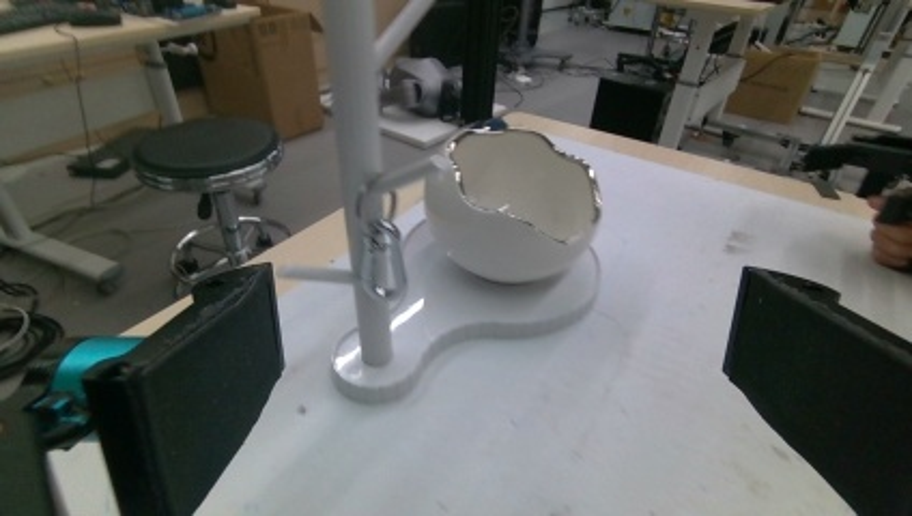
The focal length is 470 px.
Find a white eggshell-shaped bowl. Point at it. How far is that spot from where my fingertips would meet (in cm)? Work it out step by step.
Where the fingertips would meet: at (495, 289), depth ≈ 11.4 cm
White eggshell-shaped bowl: at (515, 198), depth ≈ 39.5 cm
Ahead = object depth - fingertip depth = 39.5 - 11.4 = 28.1 cm
Right of the fingertips ≈ 4.0 cm
Down from the fingertips ≈ -5.8 cm
Distance = √(ahead² + right² + down²) = √(28.1² + 4.0² + (-5.8)²) = 29.0 cm
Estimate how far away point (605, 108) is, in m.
2.210
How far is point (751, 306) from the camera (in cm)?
8.7
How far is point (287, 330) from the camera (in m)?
0.332
